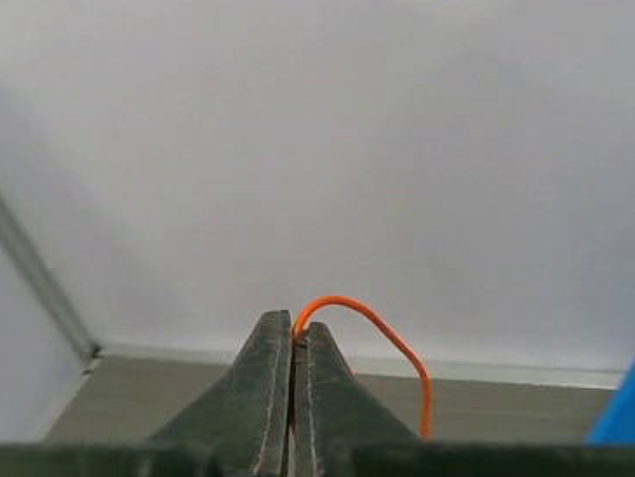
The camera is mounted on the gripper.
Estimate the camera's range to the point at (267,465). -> Approx. 7.3 cm.
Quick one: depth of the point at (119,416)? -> Approx. 87.2 cm.
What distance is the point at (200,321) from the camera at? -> Approx. 90.8 cm.
